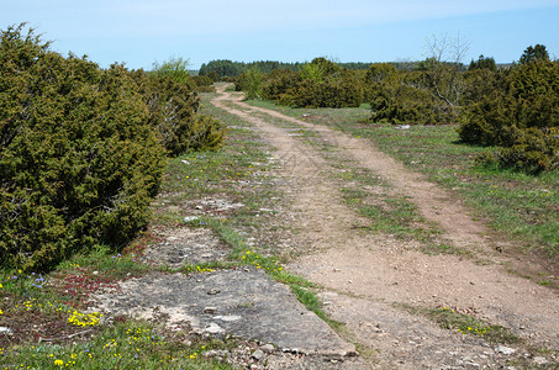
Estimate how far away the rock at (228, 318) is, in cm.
423.2
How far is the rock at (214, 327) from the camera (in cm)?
398.8
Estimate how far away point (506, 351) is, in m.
4.035
